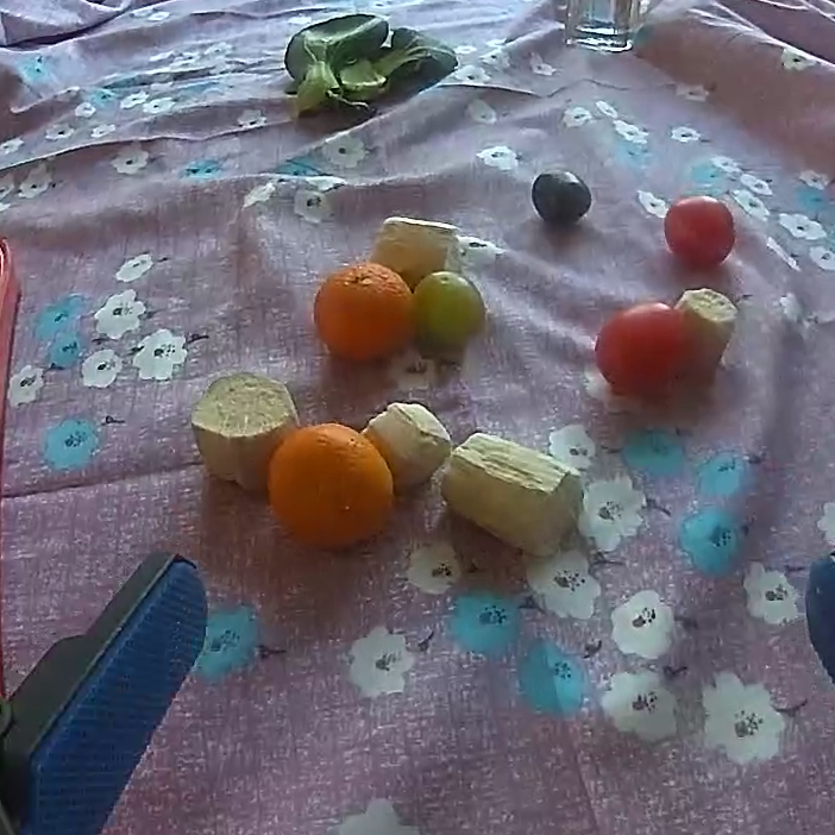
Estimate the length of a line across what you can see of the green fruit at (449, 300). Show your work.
Actual span ≈ 3.0 cm
Edges: (449, 271), (449, 352)
Span in the image = 352 - 271 = 81 px
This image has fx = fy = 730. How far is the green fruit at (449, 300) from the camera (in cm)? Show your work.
Depth = focal length · actual span / span in the image = 730 · 3.0 / 81 = 27.0 cm
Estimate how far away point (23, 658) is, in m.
0.167
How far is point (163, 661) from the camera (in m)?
0.091
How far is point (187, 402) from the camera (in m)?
0.246
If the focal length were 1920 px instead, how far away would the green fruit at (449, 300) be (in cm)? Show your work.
Depth = focal length · actual span / span in the image = 1920 · 3.0 / 81 = 71.1 cm
